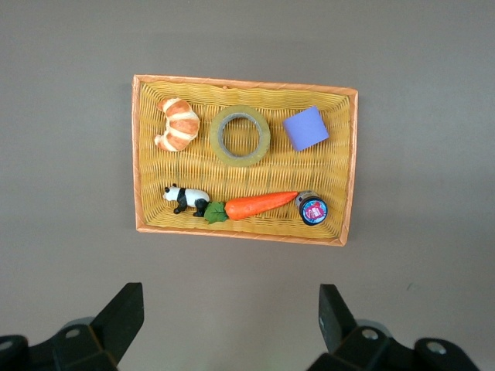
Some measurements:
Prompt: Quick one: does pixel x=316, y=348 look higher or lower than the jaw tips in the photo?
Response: lower

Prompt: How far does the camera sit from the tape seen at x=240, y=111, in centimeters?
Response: 53.5 cm

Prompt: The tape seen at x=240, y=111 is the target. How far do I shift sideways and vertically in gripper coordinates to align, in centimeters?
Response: left: 0.8 cm and up: 16.7 cm

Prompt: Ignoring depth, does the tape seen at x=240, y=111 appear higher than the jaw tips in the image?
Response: yes

